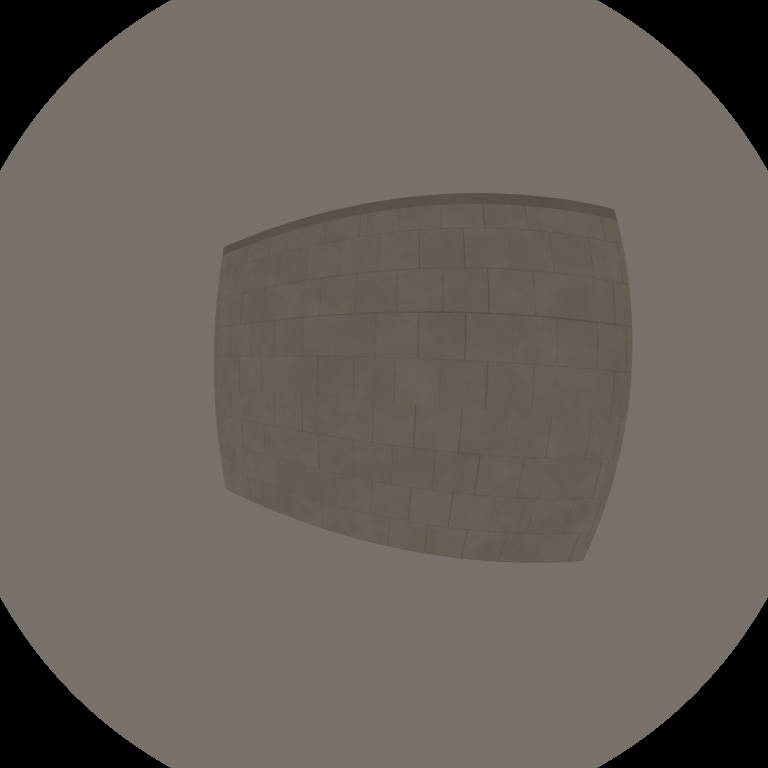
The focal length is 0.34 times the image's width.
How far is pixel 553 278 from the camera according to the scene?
4.423ft

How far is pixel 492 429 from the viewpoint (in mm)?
1565

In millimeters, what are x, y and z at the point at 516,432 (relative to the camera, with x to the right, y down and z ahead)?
(838, 307, 1515)

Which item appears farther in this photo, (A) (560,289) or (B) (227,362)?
(B) (227,362)

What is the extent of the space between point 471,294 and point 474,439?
921 millimetres

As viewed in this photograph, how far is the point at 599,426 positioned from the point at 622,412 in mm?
207

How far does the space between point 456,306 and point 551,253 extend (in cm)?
76.3

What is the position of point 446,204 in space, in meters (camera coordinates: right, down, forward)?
(0.435, -1.249, 1.516)

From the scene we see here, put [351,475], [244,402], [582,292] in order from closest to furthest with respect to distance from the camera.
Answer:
[582,292] < [351,475] < [244,402]

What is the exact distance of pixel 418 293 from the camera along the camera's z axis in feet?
5.400

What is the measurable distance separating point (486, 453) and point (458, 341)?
74.2cm

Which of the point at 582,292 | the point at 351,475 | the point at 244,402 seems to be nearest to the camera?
the point at 582,292

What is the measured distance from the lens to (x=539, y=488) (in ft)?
4.848

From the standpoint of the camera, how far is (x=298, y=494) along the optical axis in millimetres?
2118

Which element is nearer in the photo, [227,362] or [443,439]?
[443,439]

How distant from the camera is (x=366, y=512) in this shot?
1910 millimetres

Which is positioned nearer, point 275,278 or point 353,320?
point 353,320

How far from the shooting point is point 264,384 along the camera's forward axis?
2.127 meters

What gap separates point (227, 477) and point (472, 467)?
251.3cm

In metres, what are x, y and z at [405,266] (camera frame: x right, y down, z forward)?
(0.144, -0.789, 1.656)

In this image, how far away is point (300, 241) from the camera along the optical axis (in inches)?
75.10

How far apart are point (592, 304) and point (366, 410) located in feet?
5.597

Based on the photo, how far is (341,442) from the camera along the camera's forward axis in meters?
1.920
